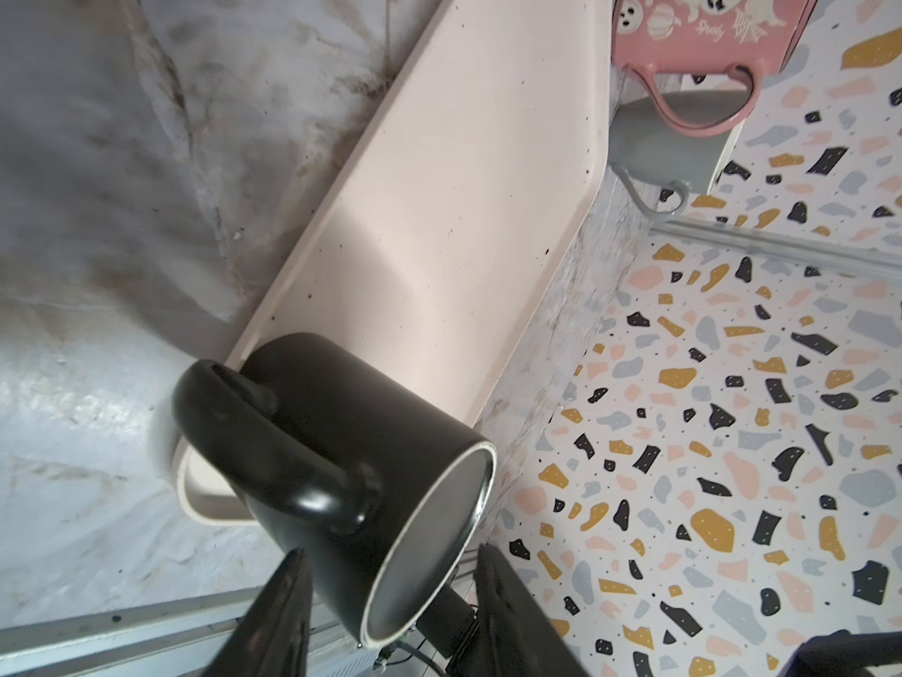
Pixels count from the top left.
Prompt: Looking from the gripper camera, is the black mug at (361, 473) or the handle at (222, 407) the one farther from the fingertips?
Response: the handle

Prompt: As pictured, are the gripper fingers to the right or the left of the pink ceramic mug at (733, 38)?
Response: left

Prompt: with the pink ceramic mug at (733, 38) as reference, is the black mug at (361, 473) up or down in the image
Response: down

Prompt: Would you say the handle is farther from the viewer than the pink ceramic mug at (733, 38), or closer to the viewer?
Response: closer

